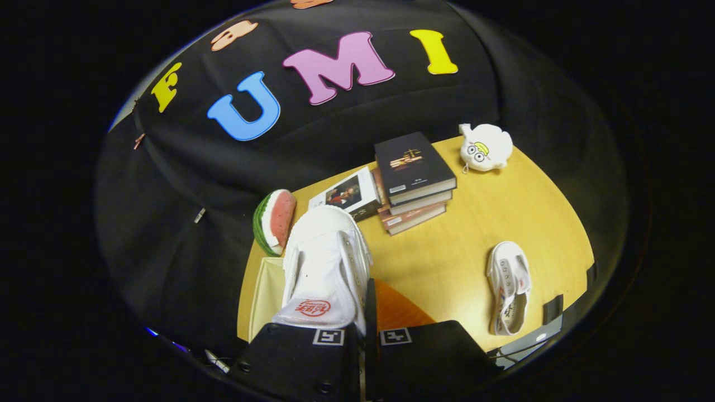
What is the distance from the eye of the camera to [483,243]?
1.153 feet

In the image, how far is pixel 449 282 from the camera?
0.331 m

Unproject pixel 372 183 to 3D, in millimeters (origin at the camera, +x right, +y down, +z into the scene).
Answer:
(28, -81, 518)

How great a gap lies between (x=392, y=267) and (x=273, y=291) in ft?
0.962

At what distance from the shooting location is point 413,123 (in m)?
0.703

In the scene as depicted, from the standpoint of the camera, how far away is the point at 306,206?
2.329ft

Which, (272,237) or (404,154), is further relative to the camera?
(272,237)

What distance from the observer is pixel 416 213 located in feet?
1.446

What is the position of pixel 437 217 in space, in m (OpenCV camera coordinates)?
(0.196, 0.028, 0.456)

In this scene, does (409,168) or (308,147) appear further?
(308,147)

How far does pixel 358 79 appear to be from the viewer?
0.532 m

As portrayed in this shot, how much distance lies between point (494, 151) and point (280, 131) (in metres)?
0.796

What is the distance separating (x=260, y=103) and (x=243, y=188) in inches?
20.57

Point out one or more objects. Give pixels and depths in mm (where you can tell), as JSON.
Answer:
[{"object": "white book", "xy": [349, 195], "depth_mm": 540}, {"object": "watermelon-slice toy", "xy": [274, 221], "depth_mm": 580}, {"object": "white canvas shoe", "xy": [323, 263]}, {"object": "beige panel", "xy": [262, 296], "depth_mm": 319}, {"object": "wooden table", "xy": [474, 223], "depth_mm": 395}, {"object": "white plush toy", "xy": [485, 146], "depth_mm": 422}]

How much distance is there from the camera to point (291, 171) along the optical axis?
2.691ft

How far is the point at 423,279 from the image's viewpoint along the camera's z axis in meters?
0.363

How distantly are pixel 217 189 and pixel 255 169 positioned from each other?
0.320 metres
